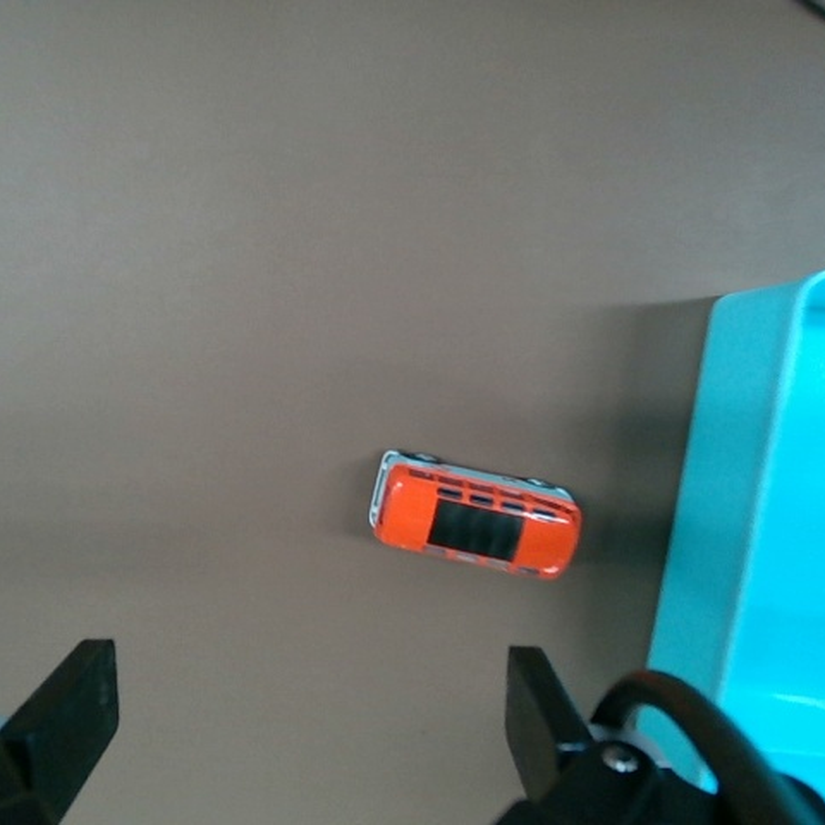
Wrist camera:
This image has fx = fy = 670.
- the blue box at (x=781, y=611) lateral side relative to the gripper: right
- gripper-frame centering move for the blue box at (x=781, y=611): 0.291 meters to the right / 0.100 meters down
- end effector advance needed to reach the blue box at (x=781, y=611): 0.258 meters
